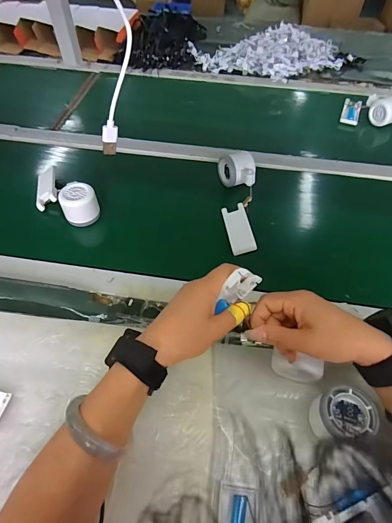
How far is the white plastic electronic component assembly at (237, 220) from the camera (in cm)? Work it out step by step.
Opposite edges: (237, 151), (238, 255)
Physical size ≈ 18.3 cm
Size in the image = sqrt((238 - 237)^2 + (255 - 151)^2) = 104 px
Focal length ≈ 320 px
Distance from the camera = focal length * physical size / size in the image = 320 * 18.3 / 104 = 56.3 cm
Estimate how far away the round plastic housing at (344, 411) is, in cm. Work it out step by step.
Opposite edges: (308, 413), (378, 413)
Physical size ≈ 7.6 cm
Size in the image = 378 - 308 = 70 px
Distance from the camera = focal length * physical size / size in the image = 320 * 7.6 / 70 = 34.7 cm
